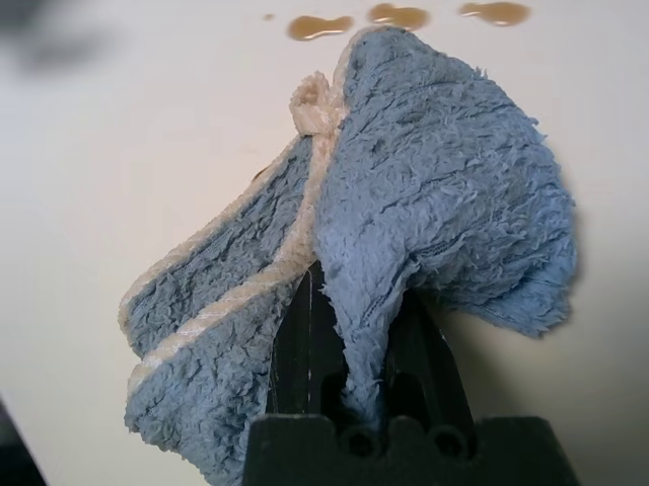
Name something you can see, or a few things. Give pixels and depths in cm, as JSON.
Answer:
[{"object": "rag", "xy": [406, 163], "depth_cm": 9.4}]

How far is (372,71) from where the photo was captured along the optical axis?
108mm

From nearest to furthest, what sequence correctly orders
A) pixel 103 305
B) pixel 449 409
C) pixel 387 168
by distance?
1. pixel 449 409
2. pixel 387 168
3. pixel 103 305

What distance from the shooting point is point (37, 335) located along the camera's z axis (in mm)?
169

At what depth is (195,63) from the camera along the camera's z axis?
0.636 ft

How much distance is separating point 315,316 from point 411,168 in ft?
0.13

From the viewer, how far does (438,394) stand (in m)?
0.07

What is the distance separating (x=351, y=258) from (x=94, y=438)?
0.407 feet

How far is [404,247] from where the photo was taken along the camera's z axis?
86 mm

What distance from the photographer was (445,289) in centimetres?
11.2

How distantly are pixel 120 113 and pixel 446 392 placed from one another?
205 mm

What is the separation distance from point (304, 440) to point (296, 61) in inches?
6.07

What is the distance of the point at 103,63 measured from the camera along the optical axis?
22.6cm

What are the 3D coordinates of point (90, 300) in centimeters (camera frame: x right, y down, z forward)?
(-9.7, 2.4, 16.8)

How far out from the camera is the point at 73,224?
18.8 cm

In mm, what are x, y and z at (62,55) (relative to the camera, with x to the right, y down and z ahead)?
(-158, -116, 244)

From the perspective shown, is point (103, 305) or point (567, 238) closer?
point (567, 238)
